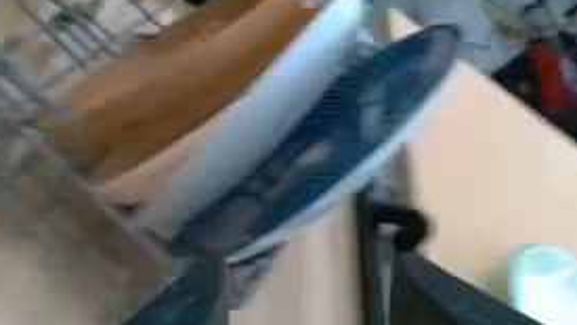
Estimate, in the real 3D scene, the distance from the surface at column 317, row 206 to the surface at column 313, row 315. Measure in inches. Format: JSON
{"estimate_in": 8.9}
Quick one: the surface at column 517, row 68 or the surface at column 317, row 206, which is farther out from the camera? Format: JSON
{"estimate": "surface at column 517, row 68"}
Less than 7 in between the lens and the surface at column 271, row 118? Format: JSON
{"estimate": false}
